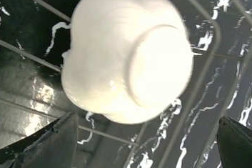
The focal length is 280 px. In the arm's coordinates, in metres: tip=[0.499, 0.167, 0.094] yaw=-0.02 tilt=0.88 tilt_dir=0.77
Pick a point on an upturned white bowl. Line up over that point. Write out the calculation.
Upturned white bowl: pixel (128, 57)
Spot straight below the gripper: (115, 107)
Offset right in the picture: about 0.004 m
Offset up in the picture: about 0.031 m
Picture right, in the arm's axes = (cos(yaw), sin(yaw)) = (cos(-0.02), sin(-0.02)) = (1.000, -0.020)
Picture up, in the arm's axes = (-sin(yaw), cos(yaw)) = (0.020, 1.000)
Move = offset right * picture right + offset up * picture up = 0.004 * (1.000, -0.020) + 0.031 * (0.020, 1.000) = (0.005, 0.031) m
New position = tip + move = (0.499, 0.167) + (0.005, 0.031) = (0.504, 0.198) m
Length of the move = sqrt(0.005^2 + 0.031^2) = 0.031 m
Lined up before the move (within 0.02 m)? 0.031 >= 0.02, so no
